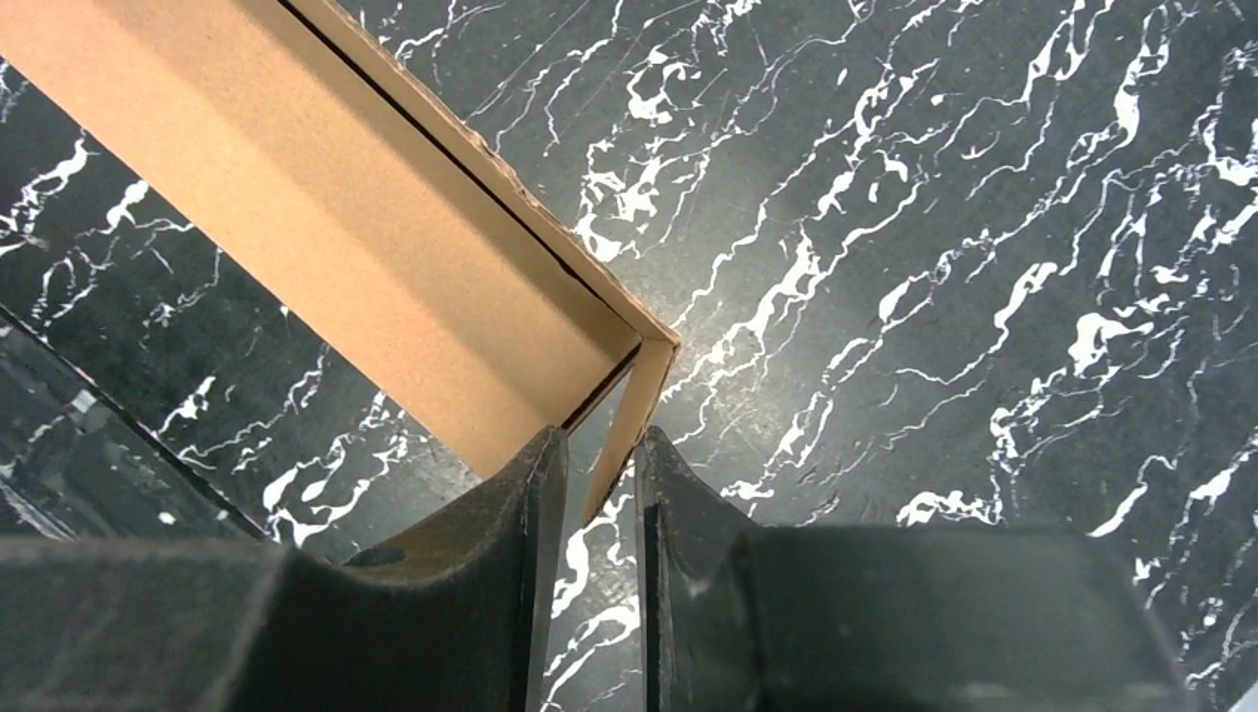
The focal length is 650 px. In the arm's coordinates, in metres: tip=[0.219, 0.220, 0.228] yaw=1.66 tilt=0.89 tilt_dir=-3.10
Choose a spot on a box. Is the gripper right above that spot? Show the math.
Box: pixel (242, 95)
Spot straight below the gripper: (593, 425)
Gap right in the picture ≈ -0.094 m
Gap up in the picture ≈ 0.090 m
Picture right, in the arm's axes = (cos(yaw), sin(yaw)) = (cos(1.66), sin(1.66)) = (-0.089, 0.996)
Picture up, in the arm's axes = (-sin(yaw), cos(yaw)) = (-0.996, -0.089)
Move = gap right × picture right + gap up × picture up = -0.094 × (-0.089, 0.996) + 0.090 × (-0.996, -0.089) = (-0.081, -0.102) m
New position = tip + move = (0.219, 0.220) + (-0.081, -0.102) = (0.138, 0.118) m
Length of the move = √((-0.081)² + (-0.102)²) = 0.130 m
Lined up (within 0.02 m)? 0.130 ≥ 0.02, so no
